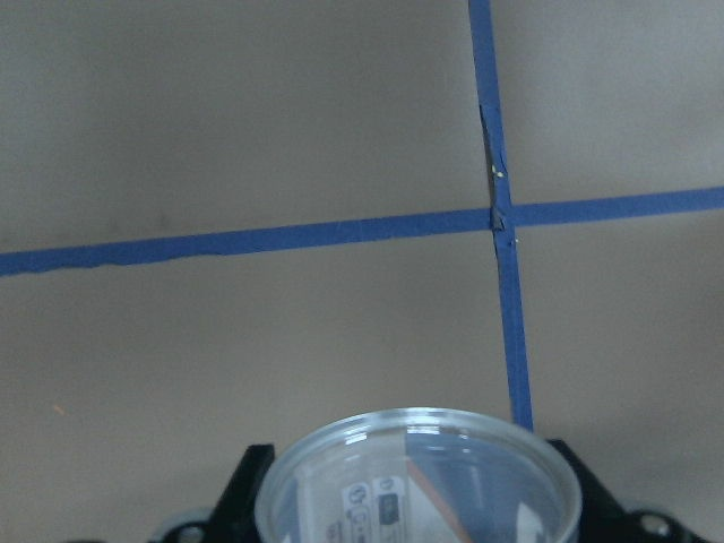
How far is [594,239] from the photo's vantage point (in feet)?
0.840

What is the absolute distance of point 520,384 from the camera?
0.830 feet

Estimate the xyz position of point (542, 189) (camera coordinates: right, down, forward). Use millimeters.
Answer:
(86, -40, 252)

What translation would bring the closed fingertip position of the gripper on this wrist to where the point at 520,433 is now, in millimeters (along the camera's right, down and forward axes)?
(36, -9, 0)

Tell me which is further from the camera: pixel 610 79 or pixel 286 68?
pixel 610 79

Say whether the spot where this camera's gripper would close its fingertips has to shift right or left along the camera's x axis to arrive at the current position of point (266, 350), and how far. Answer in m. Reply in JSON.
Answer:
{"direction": "left", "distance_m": 0.056}

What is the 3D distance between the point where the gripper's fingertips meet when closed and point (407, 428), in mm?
10

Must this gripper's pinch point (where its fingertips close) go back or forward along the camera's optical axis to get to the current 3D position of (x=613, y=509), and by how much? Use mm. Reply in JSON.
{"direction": "back", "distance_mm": 48}

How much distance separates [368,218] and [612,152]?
0.411 ft

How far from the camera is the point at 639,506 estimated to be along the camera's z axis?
0.860 feet

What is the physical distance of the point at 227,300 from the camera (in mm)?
232

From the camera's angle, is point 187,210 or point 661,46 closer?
point 187,210

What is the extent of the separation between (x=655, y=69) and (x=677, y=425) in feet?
0.586

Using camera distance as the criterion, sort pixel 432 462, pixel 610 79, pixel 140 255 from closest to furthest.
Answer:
pixel 432 462
pixel 140 255
pixel 610 79

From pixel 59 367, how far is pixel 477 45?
0.235 meters

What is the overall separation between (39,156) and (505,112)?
20.7 centimetres

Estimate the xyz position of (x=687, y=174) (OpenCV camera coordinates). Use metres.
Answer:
(0.162, -0.049, 0.262)

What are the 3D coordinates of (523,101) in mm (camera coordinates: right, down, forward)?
(76, -82, 249)

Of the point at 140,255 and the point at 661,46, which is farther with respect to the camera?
the point at 661,46

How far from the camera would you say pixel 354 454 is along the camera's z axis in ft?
0.532

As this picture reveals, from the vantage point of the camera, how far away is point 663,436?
26.5cm

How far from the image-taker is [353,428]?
16.2 centimetres

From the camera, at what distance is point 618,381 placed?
26.0 centimetres

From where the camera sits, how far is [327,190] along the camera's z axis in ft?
0.778

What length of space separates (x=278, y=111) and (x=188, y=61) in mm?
44

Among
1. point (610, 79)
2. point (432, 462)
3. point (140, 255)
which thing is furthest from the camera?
point (610, 79)
